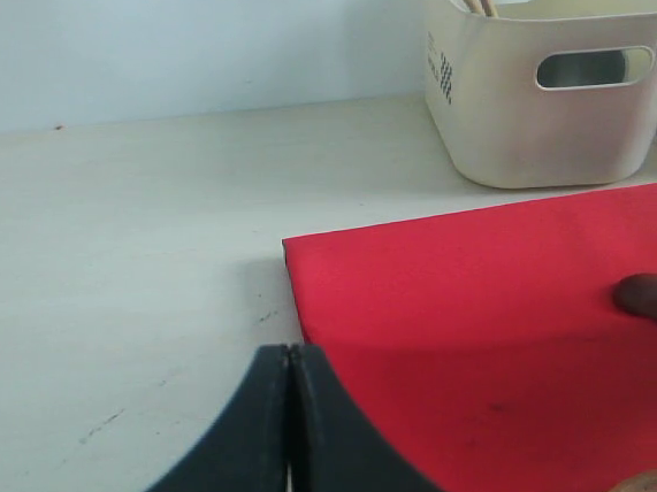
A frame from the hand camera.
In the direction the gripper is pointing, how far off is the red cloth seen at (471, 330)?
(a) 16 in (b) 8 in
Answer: (b) 8 in
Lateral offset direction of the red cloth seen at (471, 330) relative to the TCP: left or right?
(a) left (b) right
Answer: (b) right
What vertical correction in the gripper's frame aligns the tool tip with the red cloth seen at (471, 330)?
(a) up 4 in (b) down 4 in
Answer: (b) down 4 in
